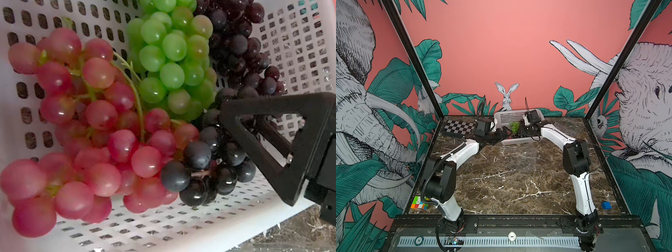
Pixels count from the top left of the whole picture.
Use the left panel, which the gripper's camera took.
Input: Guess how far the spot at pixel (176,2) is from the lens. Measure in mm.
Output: 257
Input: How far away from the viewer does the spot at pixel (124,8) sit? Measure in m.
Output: 0.285
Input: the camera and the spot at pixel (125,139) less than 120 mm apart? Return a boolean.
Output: false
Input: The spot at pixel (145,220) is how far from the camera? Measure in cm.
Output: 18.8
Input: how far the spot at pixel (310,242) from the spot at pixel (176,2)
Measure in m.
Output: 0.342
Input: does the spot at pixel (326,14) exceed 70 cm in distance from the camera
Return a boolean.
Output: false
